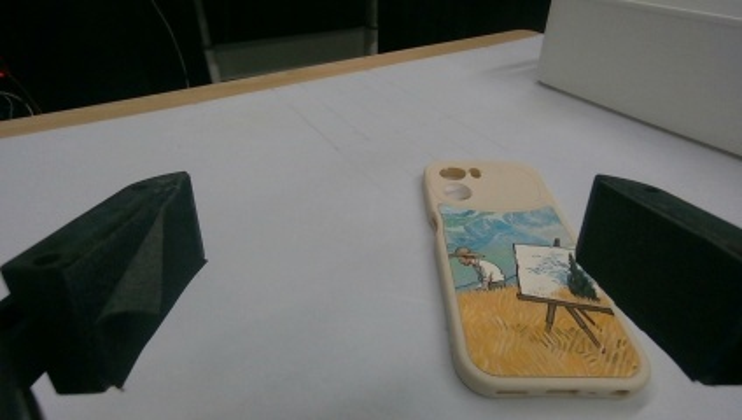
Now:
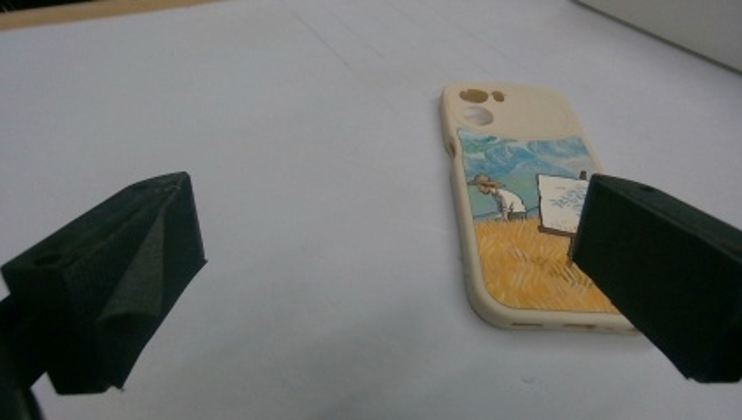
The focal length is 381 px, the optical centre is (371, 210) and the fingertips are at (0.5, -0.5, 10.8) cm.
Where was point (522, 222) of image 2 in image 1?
[501, 291]
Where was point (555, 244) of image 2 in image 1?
[534, 310]
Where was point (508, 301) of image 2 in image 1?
[491, 369]
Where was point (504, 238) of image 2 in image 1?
[485, 307]
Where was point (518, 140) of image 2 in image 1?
[495, 213]
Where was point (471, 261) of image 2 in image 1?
[455, 330]
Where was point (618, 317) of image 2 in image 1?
[600, 380]
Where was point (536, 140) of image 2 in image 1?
[511, 212]
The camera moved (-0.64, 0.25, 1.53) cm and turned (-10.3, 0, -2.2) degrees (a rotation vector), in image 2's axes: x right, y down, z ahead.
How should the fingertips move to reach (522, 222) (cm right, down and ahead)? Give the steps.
Same point in image 1: (501, 291)
Lens distortion: small
Without the rotation = (501, 291) rotated by (10.3, 0, 2.2) degrees = (496, 226)
Disparity in x = 496 - 522 = -26 px
Pixels from centre = 496 - 371 = 125 px
Depth = (focal length · move right - pixels from centre · move ahead) / disparity = (381 · (-0.64) - 125 · 1.53) / (-26) = (-243.84 - 191.25) / (-26) = -435.09 / (-26) = 16.7 cm
Right of the camera = (x - centre x) · depth / focal length = (522 - 371) · 16.7 / 381 = 6.6 cm
Down from the camera = (y - centre y) · depth / focal length = (222 - 210) · 16.7 / 381 = 0.5 cm
Offset = (right, down, depth) - fingertips = (6.6, 0.5, 16.7) - (0.5, -0.5, 10.8) = (6.1, 1.0, 5.9) cm
Between the fingers? no
